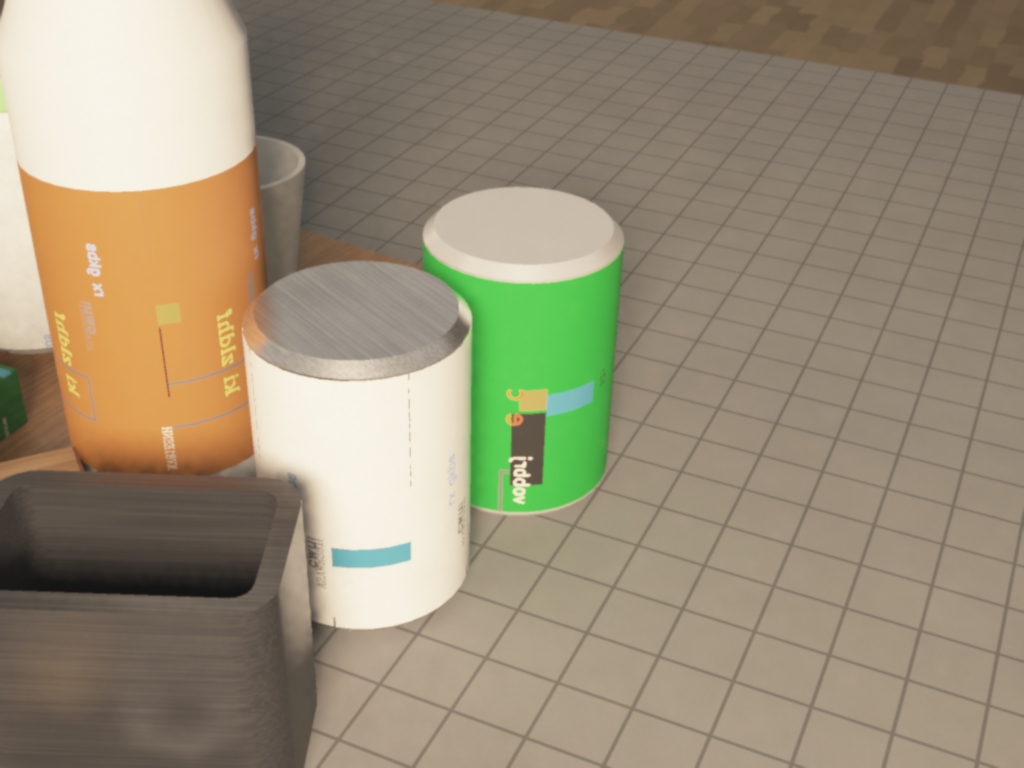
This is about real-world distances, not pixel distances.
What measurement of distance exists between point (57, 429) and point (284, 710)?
0.234m

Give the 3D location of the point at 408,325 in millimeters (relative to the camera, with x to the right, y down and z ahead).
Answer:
(-33, -18, 406)

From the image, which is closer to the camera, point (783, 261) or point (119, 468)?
point (119, 468)

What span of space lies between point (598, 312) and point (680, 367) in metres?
0.146

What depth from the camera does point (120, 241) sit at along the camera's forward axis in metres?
0.398

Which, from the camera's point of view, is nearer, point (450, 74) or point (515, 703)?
point (515, 703)

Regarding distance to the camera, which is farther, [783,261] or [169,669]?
[783,261]

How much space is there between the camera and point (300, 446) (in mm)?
403

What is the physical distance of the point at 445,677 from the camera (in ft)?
1.406

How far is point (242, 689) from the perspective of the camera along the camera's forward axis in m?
0.347

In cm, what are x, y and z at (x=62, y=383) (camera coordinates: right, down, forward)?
(-15.6, 0.0, 44.6)

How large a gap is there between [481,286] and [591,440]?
0.275 feet

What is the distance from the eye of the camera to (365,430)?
0.396 m

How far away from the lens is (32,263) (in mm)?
565

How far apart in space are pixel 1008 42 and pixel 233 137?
11.923 feet

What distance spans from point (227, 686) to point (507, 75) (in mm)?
671

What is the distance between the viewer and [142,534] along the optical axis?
1.270ft

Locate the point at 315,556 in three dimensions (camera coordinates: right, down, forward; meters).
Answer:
(-0.065, 0.057, 0.426)

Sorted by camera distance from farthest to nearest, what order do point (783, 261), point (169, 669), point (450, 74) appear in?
point (450, 74), point (783, 261), point (169, 669)

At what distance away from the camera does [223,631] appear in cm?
33.5

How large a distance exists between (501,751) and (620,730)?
3.9 cm

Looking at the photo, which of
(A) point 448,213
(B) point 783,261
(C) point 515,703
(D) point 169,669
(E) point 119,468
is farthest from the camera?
(B) point 783,261

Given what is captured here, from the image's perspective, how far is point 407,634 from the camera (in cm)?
44.5
